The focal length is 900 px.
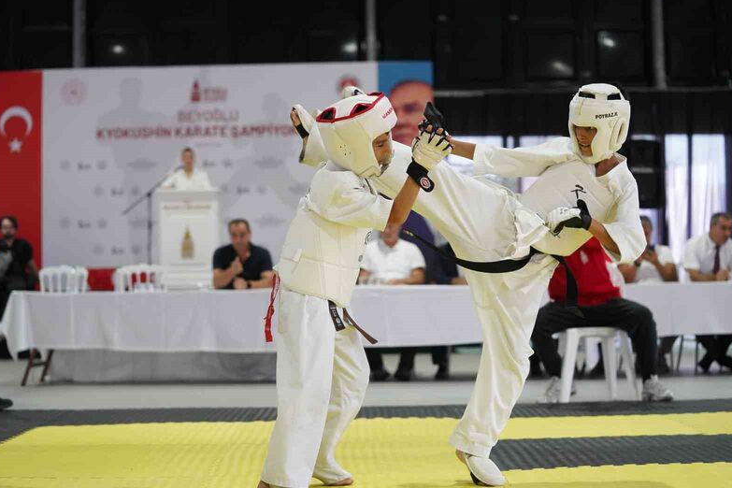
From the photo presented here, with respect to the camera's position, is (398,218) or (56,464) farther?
(56,464)

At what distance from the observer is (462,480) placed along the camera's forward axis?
3.11 m

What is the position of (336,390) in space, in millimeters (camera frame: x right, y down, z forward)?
(-99, 483, 2969)

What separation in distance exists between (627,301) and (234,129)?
5.43 meters

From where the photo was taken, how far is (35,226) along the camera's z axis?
9.63 metres

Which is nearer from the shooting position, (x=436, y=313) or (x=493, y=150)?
(x=493, y=150)

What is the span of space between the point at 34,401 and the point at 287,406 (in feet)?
12.0

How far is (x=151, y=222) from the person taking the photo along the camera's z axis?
9.55 meters

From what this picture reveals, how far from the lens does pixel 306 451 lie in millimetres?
2621

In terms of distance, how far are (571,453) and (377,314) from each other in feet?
9.89

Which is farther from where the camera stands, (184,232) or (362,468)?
(184,232)

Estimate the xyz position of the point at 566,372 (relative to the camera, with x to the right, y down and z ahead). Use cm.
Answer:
(118, 76, 529)

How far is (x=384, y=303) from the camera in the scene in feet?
21.2

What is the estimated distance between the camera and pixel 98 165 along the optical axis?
9.72 m

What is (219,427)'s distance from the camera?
14.3 feet

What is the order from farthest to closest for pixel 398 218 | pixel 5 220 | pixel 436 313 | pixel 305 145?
pixel 5 220 > pixel 436 313 > pixel 305 145 > pixel 398 218

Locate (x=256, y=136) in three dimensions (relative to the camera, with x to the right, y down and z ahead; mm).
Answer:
(-1173, -1148, 9639)

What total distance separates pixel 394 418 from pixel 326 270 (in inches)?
81.9

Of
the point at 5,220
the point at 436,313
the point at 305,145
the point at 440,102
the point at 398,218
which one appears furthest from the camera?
the point at 440,102

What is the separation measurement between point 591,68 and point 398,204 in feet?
32.3

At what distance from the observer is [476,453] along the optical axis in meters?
2.98

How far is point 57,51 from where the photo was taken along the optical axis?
38.5 ft

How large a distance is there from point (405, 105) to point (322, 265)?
7.12 metres
